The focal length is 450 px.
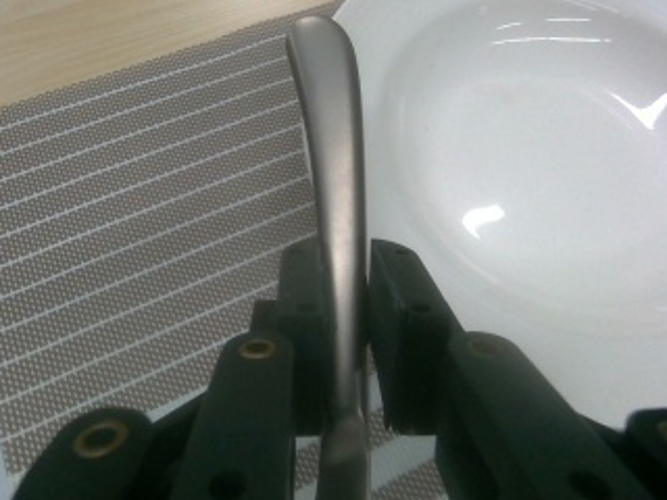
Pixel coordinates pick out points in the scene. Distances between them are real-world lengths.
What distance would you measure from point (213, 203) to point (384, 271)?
0.372 ft

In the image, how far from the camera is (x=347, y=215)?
3.80 inches

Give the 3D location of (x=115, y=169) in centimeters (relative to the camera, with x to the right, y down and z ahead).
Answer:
(-9.2, -3.4, 18.4)

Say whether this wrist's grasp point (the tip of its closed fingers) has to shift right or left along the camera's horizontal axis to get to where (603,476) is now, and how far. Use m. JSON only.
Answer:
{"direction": "right", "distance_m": 0.027}

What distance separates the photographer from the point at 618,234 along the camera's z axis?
0.190 meters

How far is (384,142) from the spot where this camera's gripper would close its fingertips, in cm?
7.9

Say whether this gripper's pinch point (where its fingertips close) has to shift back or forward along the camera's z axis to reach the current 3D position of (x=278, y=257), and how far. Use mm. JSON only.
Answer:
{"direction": "forward", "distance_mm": 64}

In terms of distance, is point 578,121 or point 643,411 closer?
point 643,411

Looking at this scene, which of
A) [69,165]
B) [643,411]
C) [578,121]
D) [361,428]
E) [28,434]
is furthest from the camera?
[578,121]

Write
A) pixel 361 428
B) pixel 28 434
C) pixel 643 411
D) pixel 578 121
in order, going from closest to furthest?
pixel 643 411 → pixel 361 428 → pixel 28 434 → pixel 578 121

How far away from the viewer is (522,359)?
0.231ft

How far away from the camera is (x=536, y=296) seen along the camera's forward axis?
0.175 metres

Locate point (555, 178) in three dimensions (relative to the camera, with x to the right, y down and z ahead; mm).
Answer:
(94, -31, 198)

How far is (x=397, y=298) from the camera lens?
0.080m

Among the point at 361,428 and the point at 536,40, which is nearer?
the point at 361,428

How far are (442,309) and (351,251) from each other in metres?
0.025

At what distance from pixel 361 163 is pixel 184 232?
0.101m

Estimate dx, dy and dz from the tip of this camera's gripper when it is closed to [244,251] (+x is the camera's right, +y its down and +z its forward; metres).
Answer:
(-0.037, -0.007, 0.063)

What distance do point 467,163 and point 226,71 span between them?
0.116 m

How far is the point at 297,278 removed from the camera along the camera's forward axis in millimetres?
88

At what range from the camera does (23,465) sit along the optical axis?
5.64 inches

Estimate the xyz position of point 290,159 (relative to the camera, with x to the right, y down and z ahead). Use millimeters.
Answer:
(-19, -39, 194)

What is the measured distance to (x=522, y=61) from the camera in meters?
0.211

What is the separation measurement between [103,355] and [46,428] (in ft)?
0.096

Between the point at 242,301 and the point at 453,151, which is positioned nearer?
the point at 242,301

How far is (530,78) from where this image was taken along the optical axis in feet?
0.697

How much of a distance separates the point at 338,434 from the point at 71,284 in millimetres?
130
